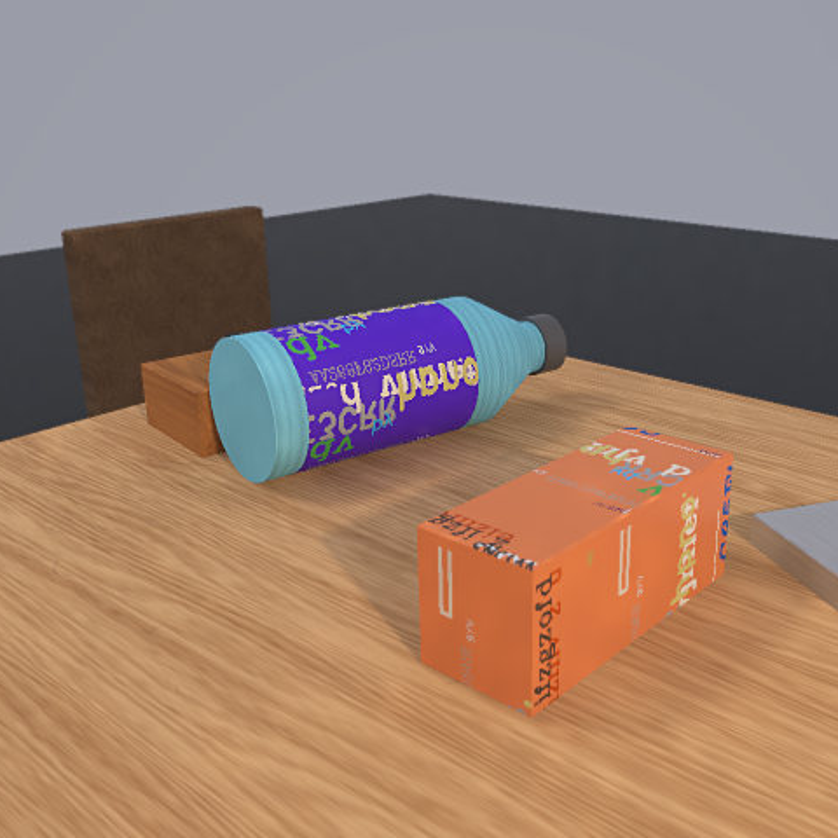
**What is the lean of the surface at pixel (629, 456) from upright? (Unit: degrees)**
90

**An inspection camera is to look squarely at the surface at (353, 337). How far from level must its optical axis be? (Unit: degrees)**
60

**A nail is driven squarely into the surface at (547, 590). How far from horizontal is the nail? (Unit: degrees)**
0

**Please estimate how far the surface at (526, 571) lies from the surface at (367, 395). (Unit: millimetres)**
182

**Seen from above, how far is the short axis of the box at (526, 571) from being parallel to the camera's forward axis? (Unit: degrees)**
46

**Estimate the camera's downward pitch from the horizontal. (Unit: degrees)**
20

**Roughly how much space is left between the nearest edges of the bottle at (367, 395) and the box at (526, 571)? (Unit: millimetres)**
112

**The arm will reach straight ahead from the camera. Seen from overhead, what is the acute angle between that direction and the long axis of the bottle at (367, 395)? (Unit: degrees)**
56

